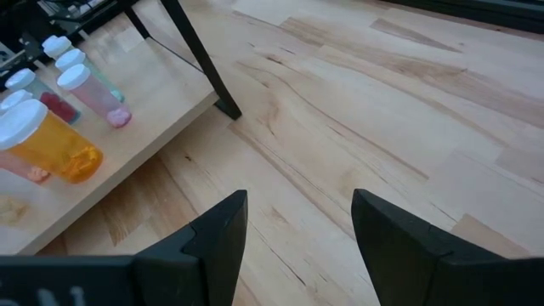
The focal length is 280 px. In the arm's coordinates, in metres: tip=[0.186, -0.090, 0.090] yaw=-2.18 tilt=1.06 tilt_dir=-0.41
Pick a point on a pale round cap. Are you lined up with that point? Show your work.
Pale round cap: pixel (72, 58)
Where the gripper would land if it went straight down: (338, 271)
Error right in the picture ≈ -0.205 m
Error up in the picture ≈ 0.177 m
Picture right, in the arm's axes = (cos(yaw), sin(yaw)) = (cos(-2.18), sin(-2.18)) = (-0.572, -0.820)
Picture up, in the arm's axes = (-sin(yaw), cos(yaw)) = (0.820, -0.572)
Move = error right · picture right + error up · picture up = -0.205 · (-0.572, -0.820) + 0.177 · (0.820, -0.572) = (0.262, 0.067) m
Goal = tip + move = (0.186, -0.090) + (0.262, 0.067) = (0.448, -0.023) m
Length of the move = √(0.262² + 0.067²) = 0.270 m
Lined up (within 0.02 m)? 0.270 ≥ 0.02, so no
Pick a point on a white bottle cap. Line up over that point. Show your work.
White bottle cap: pixel (72, 77)
Where the gripper would land if it went straight down: (338, 271)
Error right in the picture ≈ -0.189 m
Error up in the picture ≈ 0.143 m
Picture right, in the arm's axes = (cos(yaw), sin(yaw)) = (cos(-2.18), sin(-2.18)) = (-0.572, -0.820)
Picture up, in the arm's axes = (-sin(yaw), cos(yaw)) = (0.820, -0.572)
Move = error right · picture right + error up · picture up = -0.189 · (-0.572, -0.820) + 0.143 · (0.820, -0.572) = (0.225, 0.073) m
Goal = tip + move = (0.186, -0.090) + (0.225, 0.073) = (0.411, -0.017) m
Length of the move = √(0.225² + 0.073²) = 0.237 m
Lined up already (within 0.02 m)? 0.237 ≥ 0.02, so no
